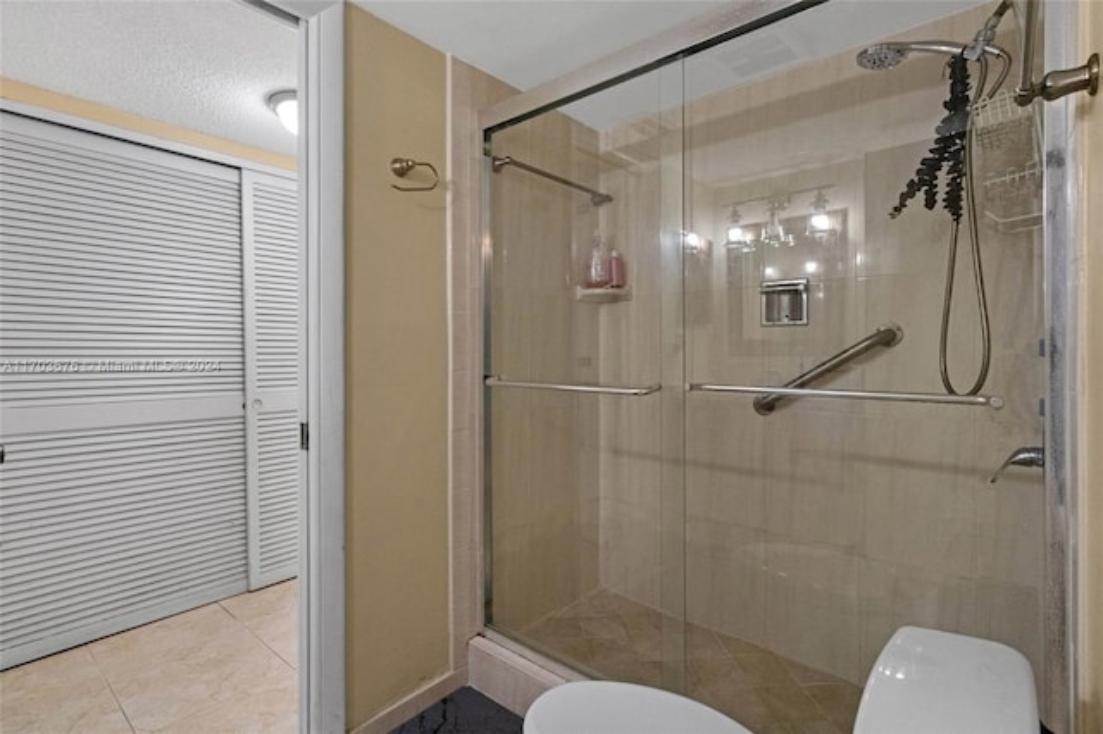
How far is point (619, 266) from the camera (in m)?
1.925
